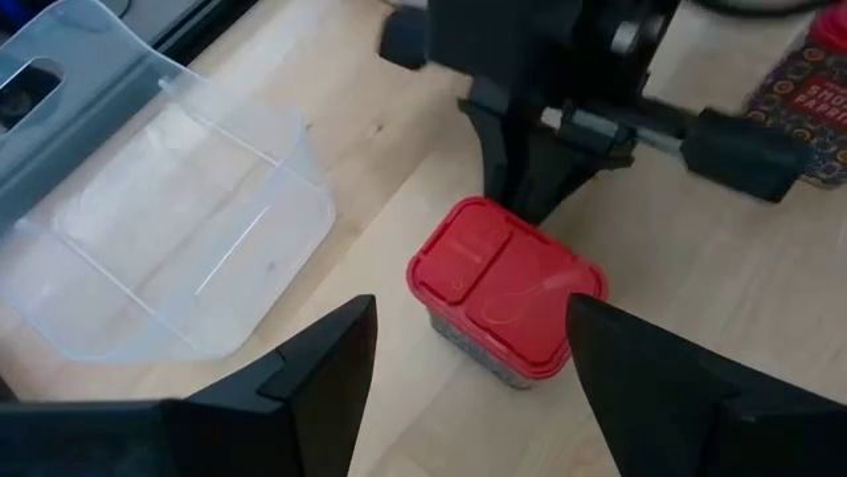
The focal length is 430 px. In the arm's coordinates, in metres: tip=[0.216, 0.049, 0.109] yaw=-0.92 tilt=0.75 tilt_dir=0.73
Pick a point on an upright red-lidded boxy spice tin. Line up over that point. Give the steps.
Upright red-lidded boxy spice tin: at (504, 308)
Spot straight below the gripper: (466, 344)
Error right in the picture ≈ 0.014 m
Error up in the picture ≈ 0.012 m
Picture right, in the arm's axes = (cos(yaw), sin(yaw)) = (cos(-0.92), sin(-0.92)) = (0.606, -0.796)
Picture up, in the arm's axes = (-sin(yaw), cos(yaw)) = (0.796, 0.606)
Move = error right × picture right + error up × picture up = 0.014 × (0.606, -0.796) + 0.012 × (0.796, 0.606) = (0.018, -0.004) m
Goal = tip + move = (0.216, 0.049) + (0.018, -0.004) = (0.234, 0.045) m
Distance to move = √(0.018² + (-0.004)²) = 0.018 m
Lined up to begin with (within 0.02 m)? 0.018 < 0.02, so yes
